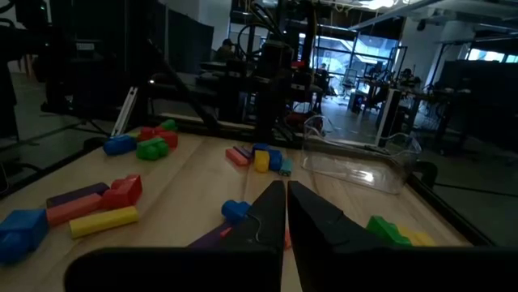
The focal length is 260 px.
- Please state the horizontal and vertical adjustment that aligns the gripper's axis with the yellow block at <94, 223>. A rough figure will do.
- left by 22 cm, then down by 15 cm
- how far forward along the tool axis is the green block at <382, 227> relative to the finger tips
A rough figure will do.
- 23 cm
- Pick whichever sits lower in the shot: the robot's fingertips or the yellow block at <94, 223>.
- the yellow block at <94, 223>
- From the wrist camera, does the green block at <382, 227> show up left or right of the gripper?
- right
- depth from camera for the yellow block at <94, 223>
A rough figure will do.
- 33 cm
